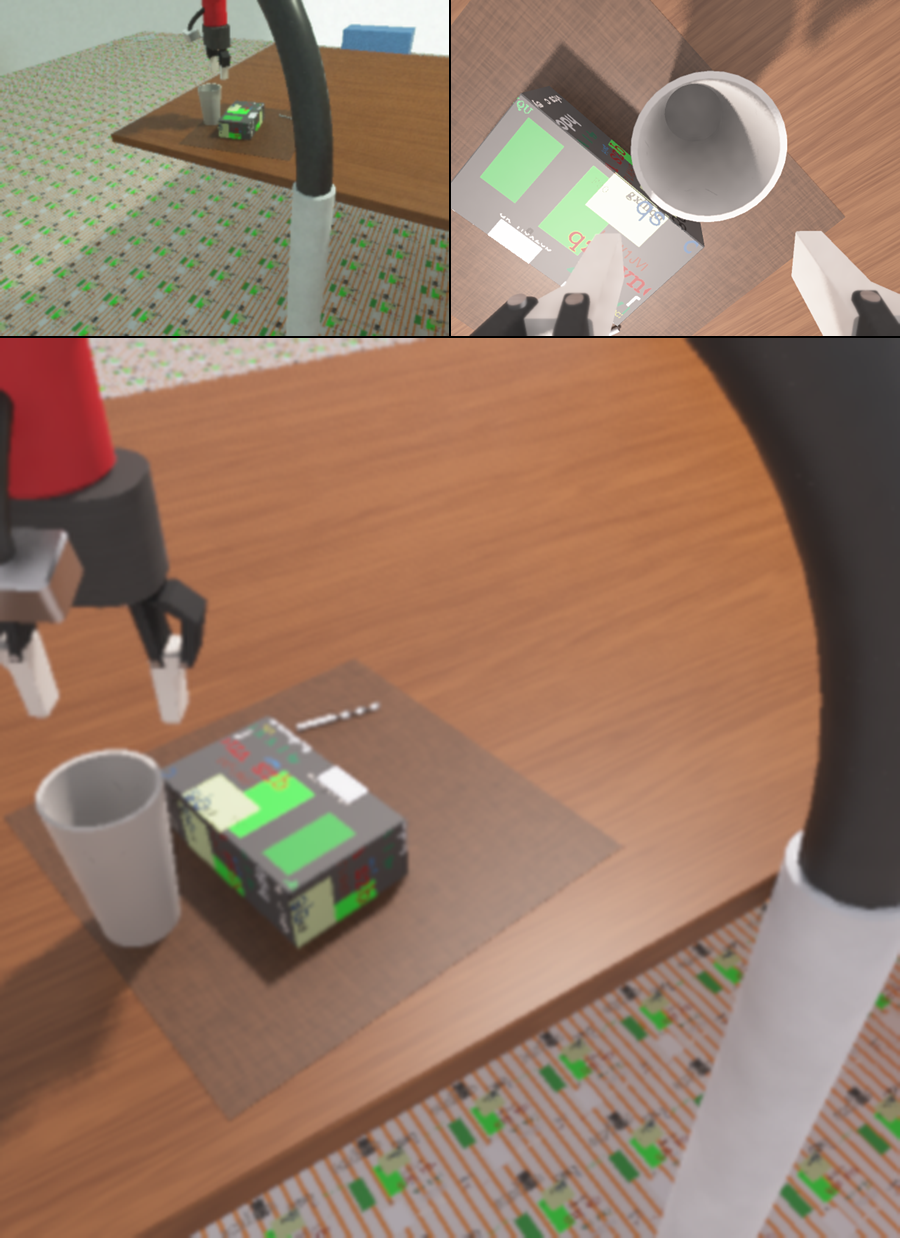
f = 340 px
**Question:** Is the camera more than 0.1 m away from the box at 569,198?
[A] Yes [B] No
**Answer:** A

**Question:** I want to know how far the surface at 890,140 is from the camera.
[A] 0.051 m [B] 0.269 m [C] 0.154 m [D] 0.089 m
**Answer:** B

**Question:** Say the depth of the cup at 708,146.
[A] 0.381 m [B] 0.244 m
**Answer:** B

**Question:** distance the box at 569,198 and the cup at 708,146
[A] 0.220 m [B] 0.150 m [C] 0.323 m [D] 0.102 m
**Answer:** D

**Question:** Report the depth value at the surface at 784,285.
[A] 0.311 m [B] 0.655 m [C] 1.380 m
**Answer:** A

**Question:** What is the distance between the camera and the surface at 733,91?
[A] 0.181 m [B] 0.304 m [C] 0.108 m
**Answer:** A

